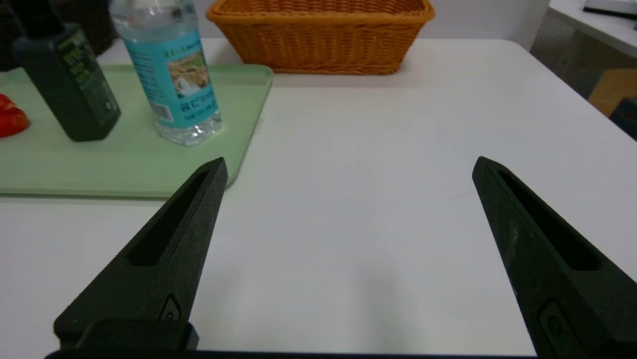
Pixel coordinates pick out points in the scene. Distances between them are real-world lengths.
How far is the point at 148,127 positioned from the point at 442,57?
436 mm

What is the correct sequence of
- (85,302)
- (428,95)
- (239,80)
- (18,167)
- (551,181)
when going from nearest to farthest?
(85,302) < (551,181) < (18,167) < (428,95) < (239,80)

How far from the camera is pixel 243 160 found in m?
0.31

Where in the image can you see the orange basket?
[321,37]

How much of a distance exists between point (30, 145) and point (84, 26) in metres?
0.27

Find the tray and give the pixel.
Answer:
(124, 170)

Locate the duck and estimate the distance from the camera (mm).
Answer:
[10,116], 343 mm

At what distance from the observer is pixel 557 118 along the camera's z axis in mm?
367

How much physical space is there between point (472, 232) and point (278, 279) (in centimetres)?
14.9

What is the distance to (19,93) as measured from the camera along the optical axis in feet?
1.38

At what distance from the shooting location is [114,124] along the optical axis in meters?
0.36

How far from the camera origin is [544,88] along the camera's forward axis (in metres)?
0.42

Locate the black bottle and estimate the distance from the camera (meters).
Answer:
(67, 80), 0.294 meters

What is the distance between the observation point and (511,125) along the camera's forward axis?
35.5 cm

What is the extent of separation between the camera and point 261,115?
0.38 m

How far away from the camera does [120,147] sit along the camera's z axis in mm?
330

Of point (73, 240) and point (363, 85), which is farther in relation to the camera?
point (363, 85)

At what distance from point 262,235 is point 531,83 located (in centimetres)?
42.1

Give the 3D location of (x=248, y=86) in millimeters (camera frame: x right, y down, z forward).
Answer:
(-96, -126, 428)

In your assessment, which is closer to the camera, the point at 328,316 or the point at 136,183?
the point at 328,316

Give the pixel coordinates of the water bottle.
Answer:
(171, 80)

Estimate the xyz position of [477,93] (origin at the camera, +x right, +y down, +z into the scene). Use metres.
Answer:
(0.201, -0.113, 0.414)
